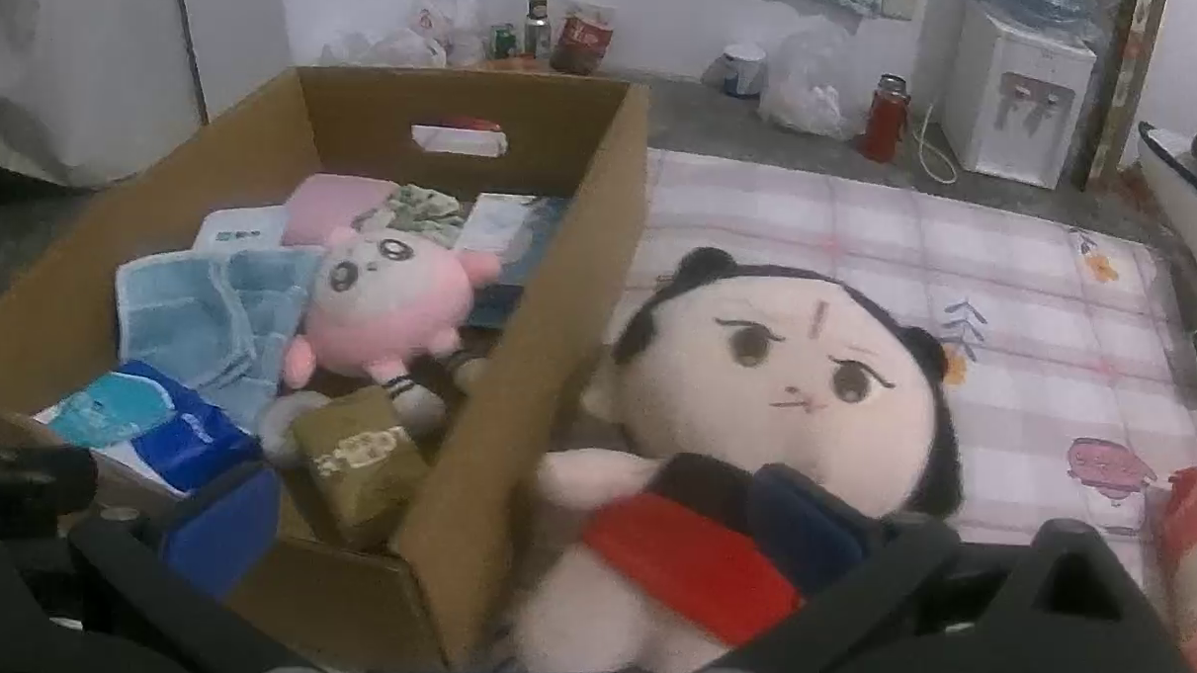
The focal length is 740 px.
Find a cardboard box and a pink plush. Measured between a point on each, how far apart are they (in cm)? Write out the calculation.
Cardboard box: pixel (414, 606), depth ≈ 25.4 cm
Pink plush: pixel (392, 297), depth ≈ 44.2 cm
Offset across the image ≈ 12.4 cm
Depth offset = 44.2 − 25.4 = 18.8 cm
Distance = √(offset across the image² + depth offset²) = √(12.4² + 18.8²) = 22.5 cm
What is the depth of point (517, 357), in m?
0.33
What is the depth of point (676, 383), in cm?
32.2
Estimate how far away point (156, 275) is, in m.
0.44
